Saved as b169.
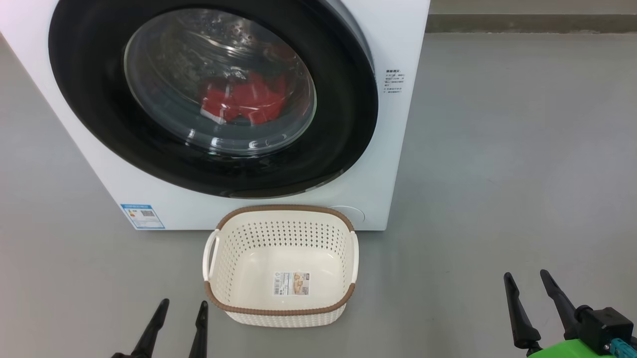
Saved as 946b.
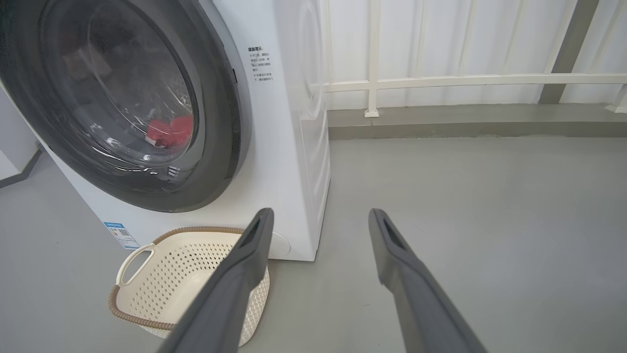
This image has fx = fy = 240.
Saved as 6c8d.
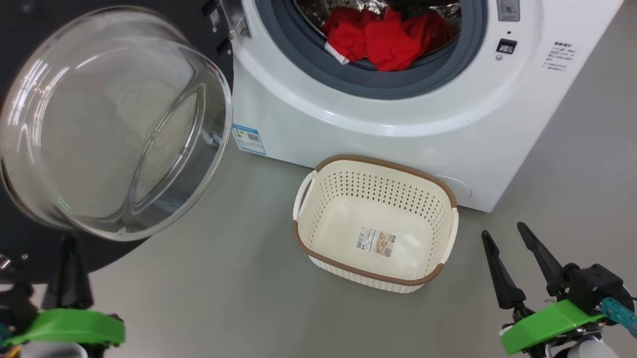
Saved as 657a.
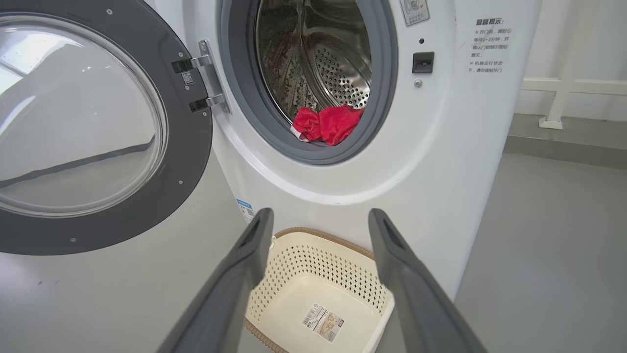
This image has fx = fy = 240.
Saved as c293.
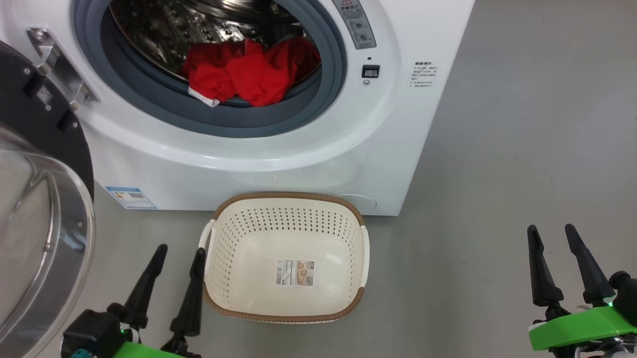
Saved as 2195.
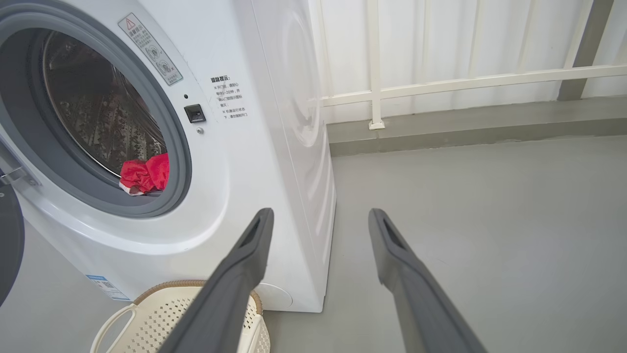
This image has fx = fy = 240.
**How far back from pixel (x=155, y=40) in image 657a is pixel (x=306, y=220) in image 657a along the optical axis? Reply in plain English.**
Pixel (x=306, y=220) in image 657a is more remote from the camera than pixel (x=155, y=40) in image 657a by 17.1 cm.

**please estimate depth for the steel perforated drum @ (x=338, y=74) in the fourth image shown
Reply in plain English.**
The depth of the steel perforated drum @ (x=338, y=74) in the fourth image shown is 75.8 cm.

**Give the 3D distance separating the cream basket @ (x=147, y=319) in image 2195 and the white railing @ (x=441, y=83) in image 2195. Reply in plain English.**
Measured in 3D, the distance from the cream basket @ (x=147, y=319) in image 2195 to the white railing @ (x=441, y=83) in image 2195 is 137.8 cm.

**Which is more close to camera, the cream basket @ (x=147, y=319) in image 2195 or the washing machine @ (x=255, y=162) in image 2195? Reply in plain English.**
For the cream basket @ (x=147, y=319) in image 2195 versus the washing machine @ (x=255, y=162) in image 2195, closer to the camera is the washing machine.

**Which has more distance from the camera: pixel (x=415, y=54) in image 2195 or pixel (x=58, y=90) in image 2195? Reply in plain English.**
Out of pixel (x=58, y=90) in image 2195 and pixel (x=415, y=54) in image 2195, the one further from the camera is pixel (x=415, y=54) in image 2195.

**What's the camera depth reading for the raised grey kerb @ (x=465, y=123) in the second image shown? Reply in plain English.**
The camera sees the raised grey kerb @ (x=465, y=123) in the second image shown at a depth of 112.5 cm.

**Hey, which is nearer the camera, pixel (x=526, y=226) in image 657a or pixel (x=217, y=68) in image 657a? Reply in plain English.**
Of pixel (x=526, y=226) in image 657a and pixel (x=217, y=68) in image 657a, the shallower in depth is pixel (x=217, y=68) in image 657a.

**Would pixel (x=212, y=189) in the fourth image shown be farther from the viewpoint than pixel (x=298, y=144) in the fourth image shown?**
yes

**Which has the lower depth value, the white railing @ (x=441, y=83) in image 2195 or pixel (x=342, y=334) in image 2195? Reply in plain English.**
Measured from the camera, the closer of the white railing @ (x=441, y=83) in image 2195 and pixel (x=342, y=334) in image 2195 is pixel (x=342, y=334) in image 2195.

